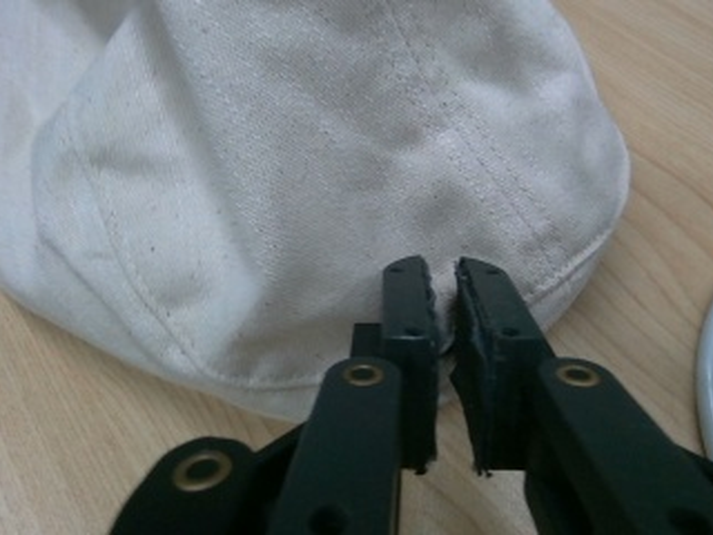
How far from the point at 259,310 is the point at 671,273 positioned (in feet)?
0.376

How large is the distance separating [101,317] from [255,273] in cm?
3.8

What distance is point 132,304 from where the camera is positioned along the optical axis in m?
0.101

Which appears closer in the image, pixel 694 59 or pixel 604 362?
pixel 604 362

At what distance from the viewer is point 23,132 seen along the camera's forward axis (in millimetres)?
124

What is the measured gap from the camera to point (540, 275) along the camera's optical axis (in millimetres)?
102

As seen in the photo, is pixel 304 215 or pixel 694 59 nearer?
pixel 304 215

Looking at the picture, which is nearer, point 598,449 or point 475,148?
point 598,449

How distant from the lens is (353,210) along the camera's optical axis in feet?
0.326

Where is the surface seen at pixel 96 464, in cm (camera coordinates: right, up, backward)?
(-6.4, -4.9, -12.5)

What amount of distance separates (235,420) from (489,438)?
0.197 feet

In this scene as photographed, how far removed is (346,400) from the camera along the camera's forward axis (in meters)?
0.064

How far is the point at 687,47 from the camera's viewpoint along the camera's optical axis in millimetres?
175

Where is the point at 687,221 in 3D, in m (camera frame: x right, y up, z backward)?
(0.100, 0.014, -0.138)

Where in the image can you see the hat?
[295, 168]

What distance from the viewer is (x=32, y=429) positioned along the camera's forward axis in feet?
0.431

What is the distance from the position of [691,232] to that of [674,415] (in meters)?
0.057

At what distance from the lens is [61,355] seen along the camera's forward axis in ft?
0.462
